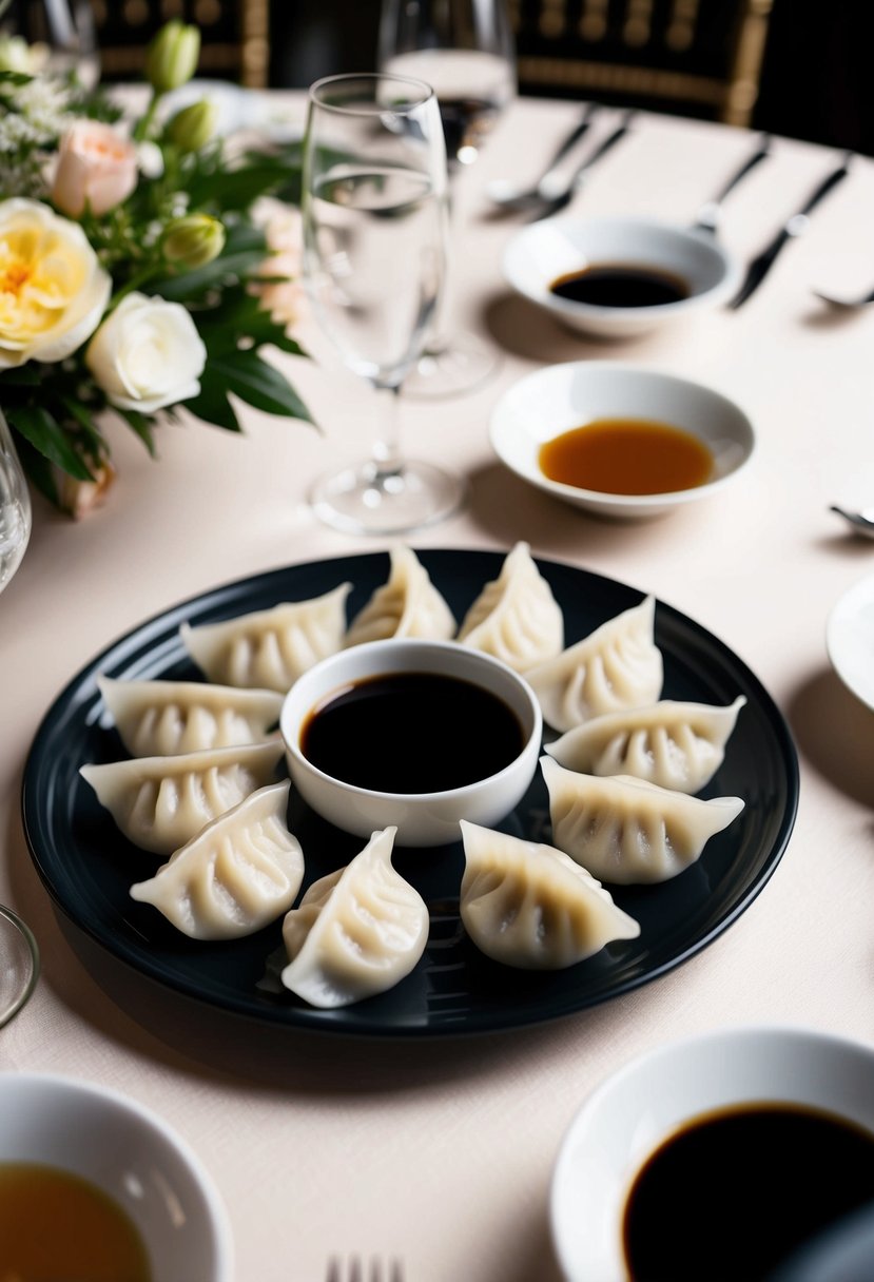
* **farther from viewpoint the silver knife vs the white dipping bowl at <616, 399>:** the silver knife
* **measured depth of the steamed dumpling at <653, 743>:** 79.0 cm
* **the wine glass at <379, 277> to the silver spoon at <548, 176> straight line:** 40.2 cm
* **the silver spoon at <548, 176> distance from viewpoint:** 125.6 cm
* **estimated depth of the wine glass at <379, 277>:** 88.7 cm
